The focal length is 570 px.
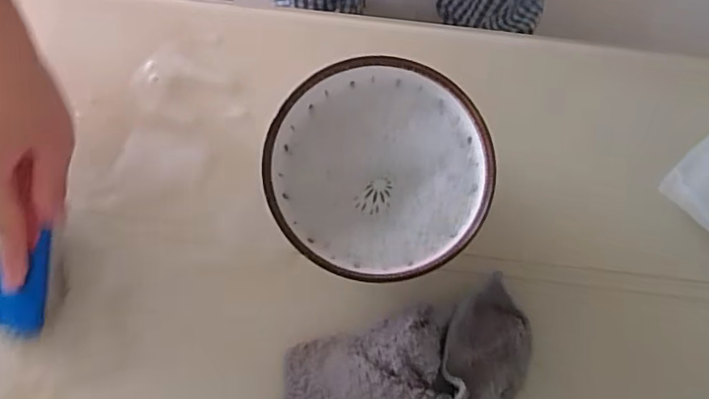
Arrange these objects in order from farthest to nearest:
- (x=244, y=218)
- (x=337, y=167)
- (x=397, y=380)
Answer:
(x=244, y=218) → (x=337, y=167) → (x=397, y=380)

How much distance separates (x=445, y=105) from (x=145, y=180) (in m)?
0.21

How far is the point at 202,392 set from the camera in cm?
37.5

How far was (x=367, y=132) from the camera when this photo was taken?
0.35 m

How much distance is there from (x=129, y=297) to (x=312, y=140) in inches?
6.17

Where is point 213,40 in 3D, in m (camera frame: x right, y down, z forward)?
(-0.101, -0.115, 0.412)

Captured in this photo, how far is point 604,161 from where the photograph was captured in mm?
423

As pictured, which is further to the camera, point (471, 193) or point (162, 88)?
point (162, 88)

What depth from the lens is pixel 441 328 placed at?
13.25 inches

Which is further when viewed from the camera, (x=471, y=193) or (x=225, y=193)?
(x=225, y=193)

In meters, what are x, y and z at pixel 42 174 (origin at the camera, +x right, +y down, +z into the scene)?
(-0.176, -0.015, 0.332)

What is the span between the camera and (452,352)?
0.33 meters

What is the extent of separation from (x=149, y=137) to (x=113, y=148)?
0.079ft

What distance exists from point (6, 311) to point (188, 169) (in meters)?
0.13

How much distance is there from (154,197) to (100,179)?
0.04m

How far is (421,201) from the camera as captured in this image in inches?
13.19

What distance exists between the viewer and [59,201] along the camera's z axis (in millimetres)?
351

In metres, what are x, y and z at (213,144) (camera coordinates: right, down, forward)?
(-0.096, -0.038, 0.395)

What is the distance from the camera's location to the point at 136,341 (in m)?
0.37

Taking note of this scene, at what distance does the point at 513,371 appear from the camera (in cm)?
33.7

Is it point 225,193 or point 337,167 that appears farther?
point 225,193

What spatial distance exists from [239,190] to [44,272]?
0.13 metres

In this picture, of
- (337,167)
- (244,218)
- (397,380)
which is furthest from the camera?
(244,218)
